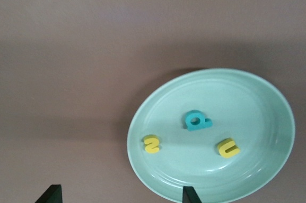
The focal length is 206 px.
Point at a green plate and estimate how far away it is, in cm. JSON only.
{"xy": [253, 105], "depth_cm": 24.5}
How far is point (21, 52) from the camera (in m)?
0.252
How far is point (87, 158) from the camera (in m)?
0.313
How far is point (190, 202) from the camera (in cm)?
12.3
